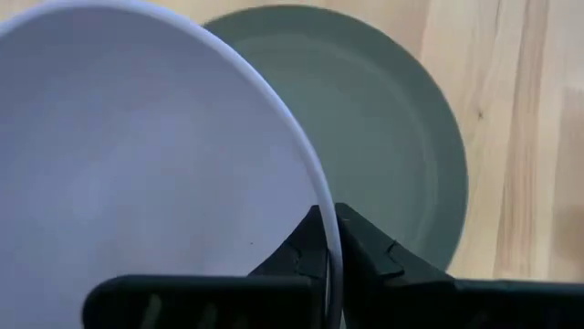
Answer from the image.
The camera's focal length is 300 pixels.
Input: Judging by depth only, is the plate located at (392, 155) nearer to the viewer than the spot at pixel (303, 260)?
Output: no
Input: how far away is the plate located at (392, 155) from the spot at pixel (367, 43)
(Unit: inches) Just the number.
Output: 3.9
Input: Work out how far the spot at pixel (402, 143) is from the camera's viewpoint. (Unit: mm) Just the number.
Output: 235
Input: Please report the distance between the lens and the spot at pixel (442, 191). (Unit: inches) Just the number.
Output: 8.9
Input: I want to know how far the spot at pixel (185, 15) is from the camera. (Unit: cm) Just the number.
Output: 24.3
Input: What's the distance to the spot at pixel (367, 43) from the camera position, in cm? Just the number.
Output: 24.8
